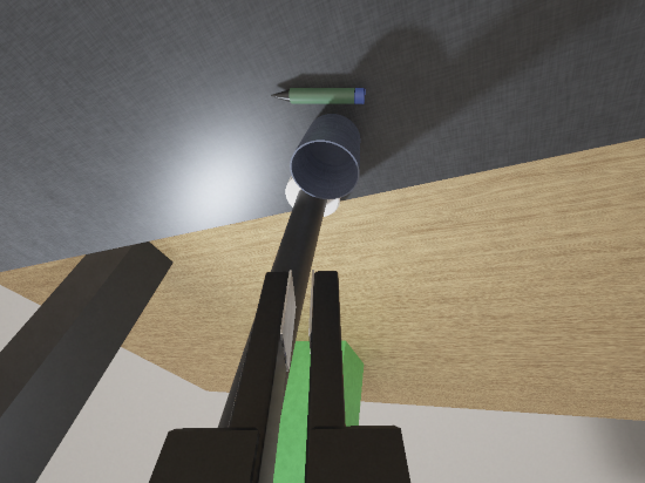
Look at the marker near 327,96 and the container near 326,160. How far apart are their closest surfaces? 17 mm
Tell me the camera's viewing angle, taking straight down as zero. 50 degrees
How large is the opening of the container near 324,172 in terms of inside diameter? 84 mm
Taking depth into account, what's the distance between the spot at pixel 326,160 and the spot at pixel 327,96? 96 mm
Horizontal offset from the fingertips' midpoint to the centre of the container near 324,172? 138 mm
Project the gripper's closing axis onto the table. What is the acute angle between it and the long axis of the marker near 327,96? 3 degrees
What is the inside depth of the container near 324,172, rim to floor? 70 mm
